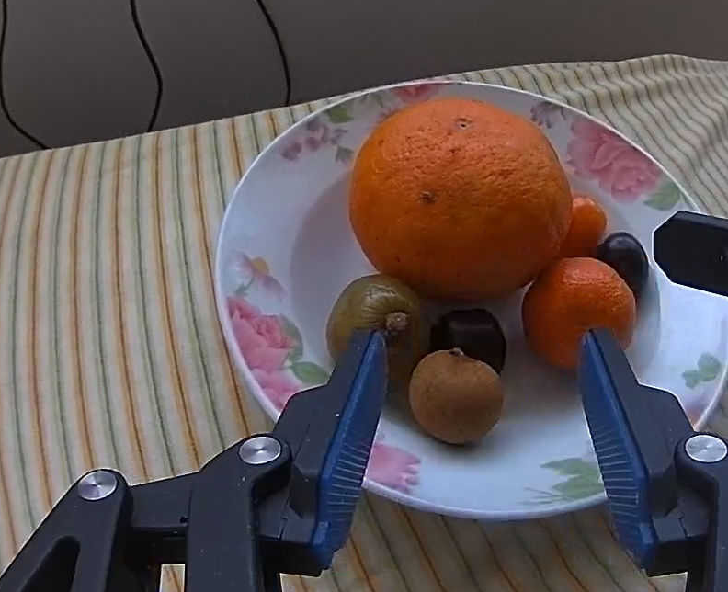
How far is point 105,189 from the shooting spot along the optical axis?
23.0 cm

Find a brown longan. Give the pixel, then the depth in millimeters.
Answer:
(456, 395), 148 millimeters

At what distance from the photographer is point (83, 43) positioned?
1.109ft

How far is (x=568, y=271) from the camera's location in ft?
0.543

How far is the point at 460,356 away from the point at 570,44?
1.432ft

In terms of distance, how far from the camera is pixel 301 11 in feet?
1.272

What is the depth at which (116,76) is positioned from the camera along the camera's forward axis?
1.209ft

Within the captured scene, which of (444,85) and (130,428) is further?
(444,85)

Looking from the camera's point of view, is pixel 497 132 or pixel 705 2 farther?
pixel 705 2

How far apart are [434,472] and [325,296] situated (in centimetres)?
7.3

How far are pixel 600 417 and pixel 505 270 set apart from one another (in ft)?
0.251

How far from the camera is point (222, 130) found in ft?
0.825

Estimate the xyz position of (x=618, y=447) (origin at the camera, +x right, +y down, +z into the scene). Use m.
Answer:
(0.039, 0.025, 0.081)

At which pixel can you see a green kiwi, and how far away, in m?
[369, 315], 0.157 m

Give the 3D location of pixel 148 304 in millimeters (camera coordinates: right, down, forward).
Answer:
(-81, 6, 201)

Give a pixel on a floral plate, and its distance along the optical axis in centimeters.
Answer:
(274, 229), 19.1 centimeters

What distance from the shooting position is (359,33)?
1.369 feet

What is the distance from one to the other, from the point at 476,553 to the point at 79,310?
161 mm

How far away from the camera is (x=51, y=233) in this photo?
8.44 inches

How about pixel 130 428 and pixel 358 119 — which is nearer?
pixel 130 428
